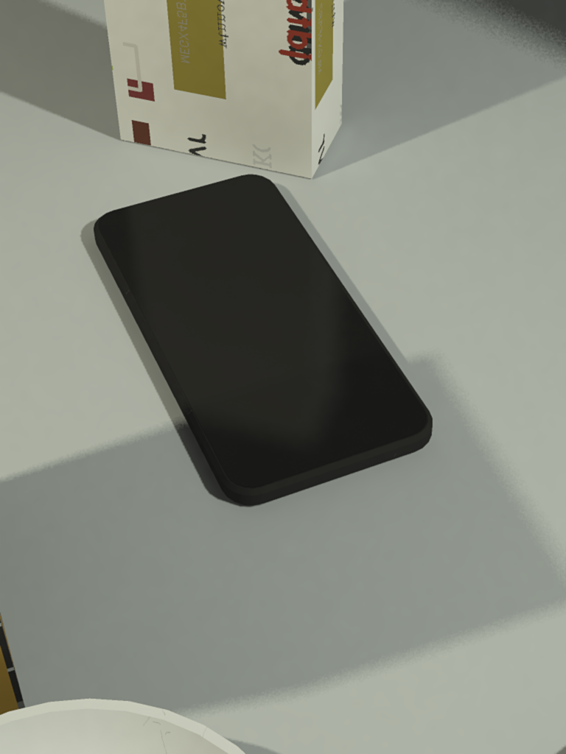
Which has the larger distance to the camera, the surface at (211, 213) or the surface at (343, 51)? the surface at (343, 51)
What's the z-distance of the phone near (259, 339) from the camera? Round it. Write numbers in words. forty-nine centimetres
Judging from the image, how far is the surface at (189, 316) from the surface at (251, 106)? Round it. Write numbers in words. ten centimetres
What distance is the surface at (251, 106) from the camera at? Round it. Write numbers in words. fifty-five centimetres
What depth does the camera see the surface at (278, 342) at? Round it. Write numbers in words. forty-nine centimetres
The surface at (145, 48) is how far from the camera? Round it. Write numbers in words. fifty-five centimetres
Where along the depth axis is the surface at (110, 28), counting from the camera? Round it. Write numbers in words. fifty-four centimetres
